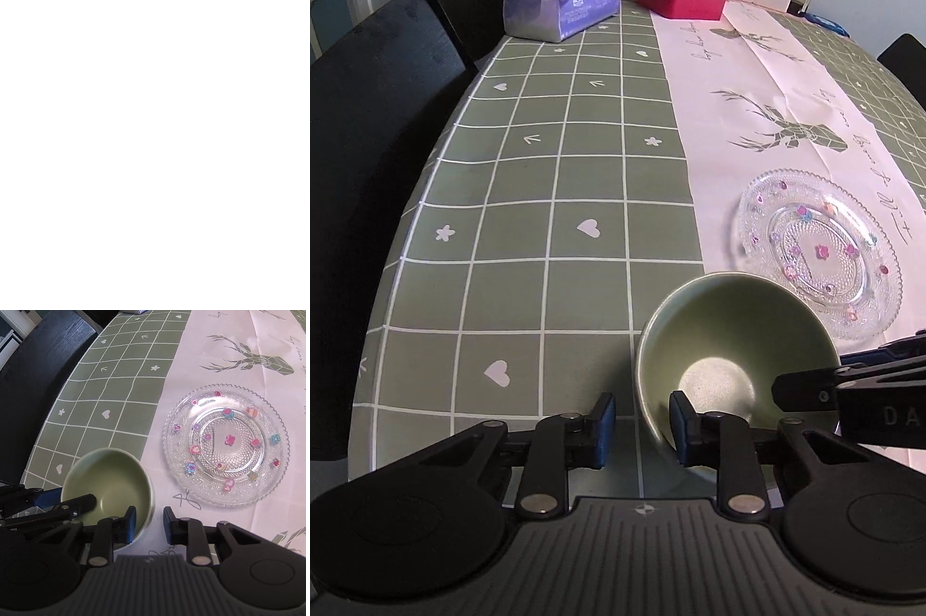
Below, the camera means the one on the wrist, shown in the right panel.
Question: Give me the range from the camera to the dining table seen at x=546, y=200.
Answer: ~23.8 cm

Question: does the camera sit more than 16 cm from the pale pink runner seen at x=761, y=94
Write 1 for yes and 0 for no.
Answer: 1

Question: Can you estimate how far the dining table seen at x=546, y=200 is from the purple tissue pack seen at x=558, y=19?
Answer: ~29.8 cm

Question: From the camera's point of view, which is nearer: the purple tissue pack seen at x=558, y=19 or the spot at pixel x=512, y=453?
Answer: the spot at pixel x=512, y=453

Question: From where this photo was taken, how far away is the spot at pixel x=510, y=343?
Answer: ~19.3 cm

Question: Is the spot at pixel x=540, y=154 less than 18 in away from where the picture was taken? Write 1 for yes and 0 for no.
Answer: 1

